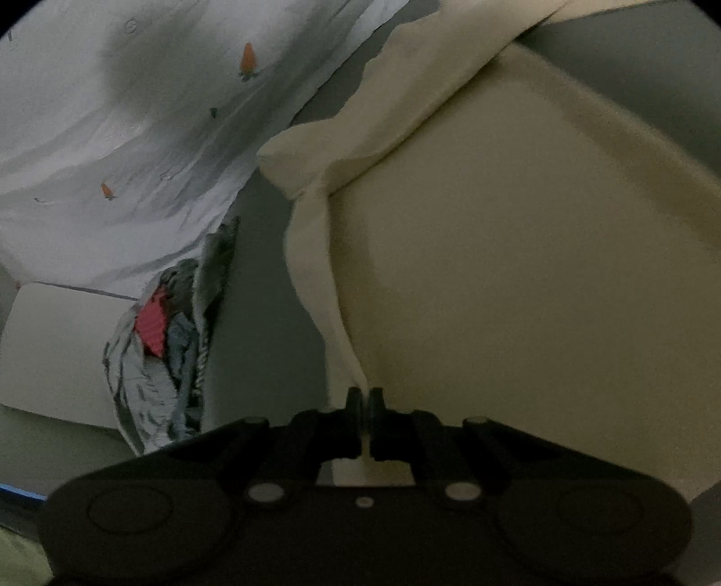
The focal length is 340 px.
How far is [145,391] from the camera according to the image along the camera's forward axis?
1.663ft

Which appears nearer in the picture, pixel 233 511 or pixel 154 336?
pixel 233 511

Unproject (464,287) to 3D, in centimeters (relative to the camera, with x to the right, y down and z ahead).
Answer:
(5.5, -1.5, 18.4)

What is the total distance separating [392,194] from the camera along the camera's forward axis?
0.25 meters

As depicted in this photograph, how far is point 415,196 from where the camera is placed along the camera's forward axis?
0.774 ft

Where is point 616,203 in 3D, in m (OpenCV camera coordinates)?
(0.127, -0.056, 0.129)

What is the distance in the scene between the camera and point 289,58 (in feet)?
1.36

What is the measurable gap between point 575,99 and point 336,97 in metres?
0.37

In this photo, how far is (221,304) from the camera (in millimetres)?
560

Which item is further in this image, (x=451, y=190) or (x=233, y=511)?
(x=451, y=190)

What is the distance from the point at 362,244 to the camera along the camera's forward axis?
261 mm

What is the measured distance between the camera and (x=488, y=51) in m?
0.20

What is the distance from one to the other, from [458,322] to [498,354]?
0.03 metres

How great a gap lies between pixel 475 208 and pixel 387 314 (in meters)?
0.09

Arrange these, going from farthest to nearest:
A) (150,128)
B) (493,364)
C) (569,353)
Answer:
(150,128)
(493,364)
(569,353)

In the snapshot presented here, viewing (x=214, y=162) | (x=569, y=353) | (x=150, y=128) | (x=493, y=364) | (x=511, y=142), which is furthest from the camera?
(x=214, y=162)

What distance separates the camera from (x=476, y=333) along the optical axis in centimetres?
16.5

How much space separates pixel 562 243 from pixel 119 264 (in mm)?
943

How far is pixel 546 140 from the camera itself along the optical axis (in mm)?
165

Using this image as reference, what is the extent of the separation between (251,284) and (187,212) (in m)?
0.35

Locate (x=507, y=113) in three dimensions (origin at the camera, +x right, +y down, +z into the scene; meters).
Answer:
(0.098, -0.140, 0.190)

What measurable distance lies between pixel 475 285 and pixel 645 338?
98 millimetres

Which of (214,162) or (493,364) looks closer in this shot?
(493,364)
